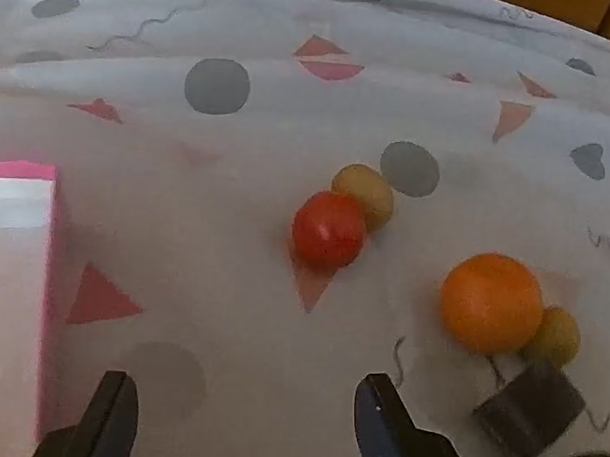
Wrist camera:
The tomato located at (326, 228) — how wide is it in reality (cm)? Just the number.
2.7

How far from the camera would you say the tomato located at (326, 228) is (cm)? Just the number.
18.8

